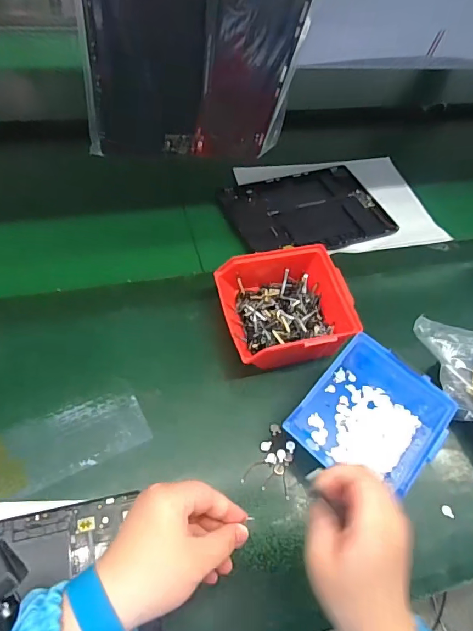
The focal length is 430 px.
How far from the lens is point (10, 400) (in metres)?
0.437

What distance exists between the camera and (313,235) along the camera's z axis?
0.617 meters

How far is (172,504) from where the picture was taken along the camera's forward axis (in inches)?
11.17

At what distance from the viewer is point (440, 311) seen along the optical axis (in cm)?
58.2

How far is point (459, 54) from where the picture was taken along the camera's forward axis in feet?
2.444

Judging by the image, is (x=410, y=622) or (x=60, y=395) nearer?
(x=410, y=622)

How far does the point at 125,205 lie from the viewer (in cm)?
67.6

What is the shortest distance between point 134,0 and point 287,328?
12.97 inches

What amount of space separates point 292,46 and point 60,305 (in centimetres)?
35.2

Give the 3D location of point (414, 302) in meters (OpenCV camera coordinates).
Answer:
(0.235, -0.016, 0.580)

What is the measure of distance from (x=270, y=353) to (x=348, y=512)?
0.188 metres

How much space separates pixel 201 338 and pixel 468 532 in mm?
342

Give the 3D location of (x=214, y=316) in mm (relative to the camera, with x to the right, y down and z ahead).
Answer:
(-28, 1, 520)

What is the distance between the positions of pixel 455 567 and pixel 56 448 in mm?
399

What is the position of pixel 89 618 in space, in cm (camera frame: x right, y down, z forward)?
(-9.0, 18.6, 25.4)

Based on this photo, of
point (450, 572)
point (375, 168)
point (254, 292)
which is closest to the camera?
point (450, 572)

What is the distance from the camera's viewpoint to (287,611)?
1.221 ft

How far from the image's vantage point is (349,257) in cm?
61.2

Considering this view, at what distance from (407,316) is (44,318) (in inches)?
18.01

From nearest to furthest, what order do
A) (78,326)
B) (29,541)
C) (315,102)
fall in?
1. (29,541)
2. (78,326)
3. (315,102)

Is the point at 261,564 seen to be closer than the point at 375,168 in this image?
Yes

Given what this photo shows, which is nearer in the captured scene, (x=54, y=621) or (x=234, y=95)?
(x=54, y=621)

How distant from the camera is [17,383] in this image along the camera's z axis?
17.57 inches
